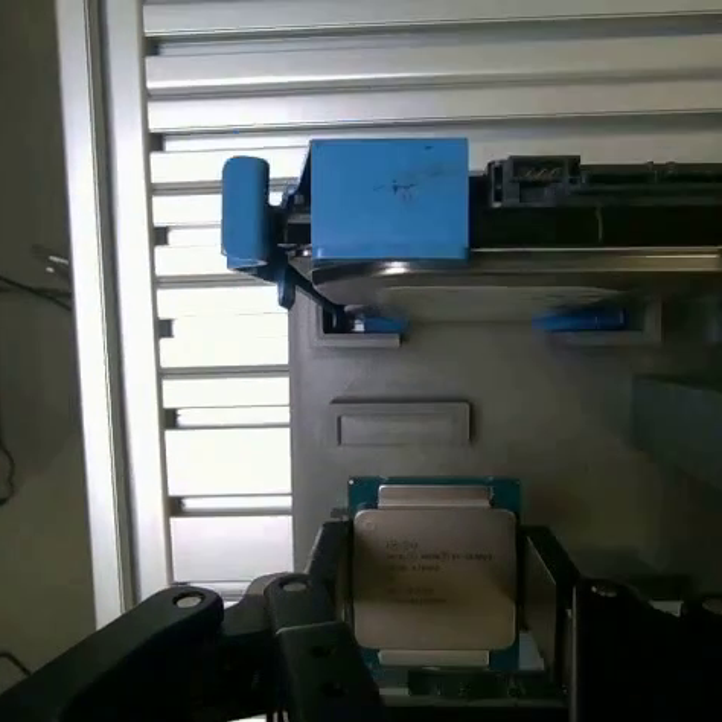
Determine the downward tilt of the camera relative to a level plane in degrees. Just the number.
85
